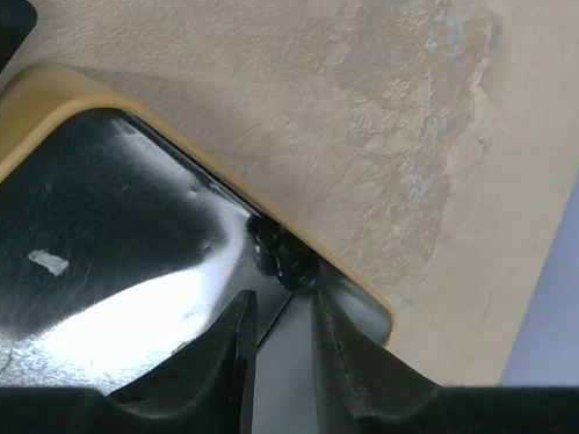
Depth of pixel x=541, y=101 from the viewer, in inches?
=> 9.5 in
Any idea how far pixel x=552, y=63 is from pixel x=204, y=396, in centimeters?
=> 23.4 cm
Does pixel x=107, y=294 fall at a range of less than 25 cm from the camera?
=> yes
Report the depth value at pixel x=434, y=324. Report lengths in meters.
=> 0.255 m
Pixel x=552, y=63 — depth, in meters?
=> 0.236 m
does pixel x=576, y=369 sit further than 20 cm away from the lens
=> yes
